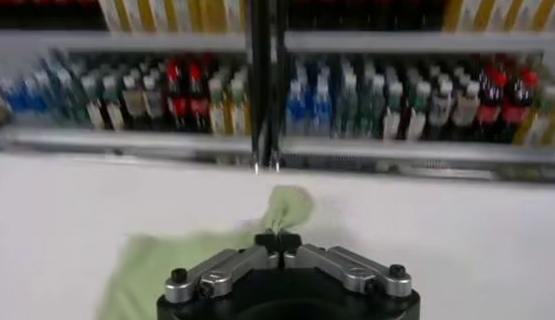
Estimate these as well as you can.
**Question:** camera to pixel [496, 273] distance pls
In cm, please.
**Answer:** 22.8 cm.

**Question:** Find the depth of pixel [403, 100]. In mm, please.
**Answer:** 1044 mm.

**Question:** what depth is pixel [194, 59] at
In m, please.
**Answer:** 1.150 m.

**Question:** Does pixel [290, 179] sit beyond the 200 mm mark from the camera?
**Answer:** Yes.

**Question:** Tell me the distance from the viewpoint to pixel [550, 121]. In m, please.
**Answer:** 0.994 m.

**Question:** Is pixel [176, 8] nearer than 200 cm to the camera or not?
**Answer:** Yes.

